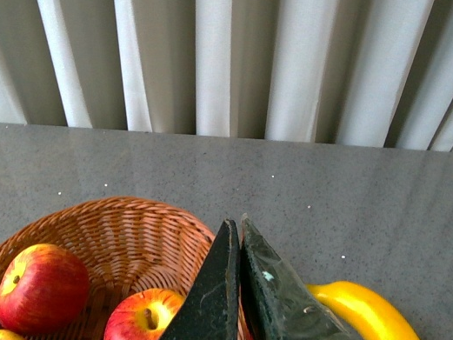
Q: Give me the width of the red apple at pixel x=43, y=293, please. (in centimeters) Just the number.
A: 8
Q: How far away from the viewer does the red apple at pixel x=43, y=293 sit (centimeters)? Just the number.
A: 28
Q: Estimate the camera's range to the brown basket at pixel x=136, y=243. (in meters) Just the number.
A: 0.39
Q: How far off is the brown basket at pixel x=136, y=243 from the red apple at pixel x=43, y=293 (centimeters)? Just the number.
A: 13
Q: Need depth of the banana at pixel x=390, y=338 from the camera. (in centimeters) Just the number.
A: 30
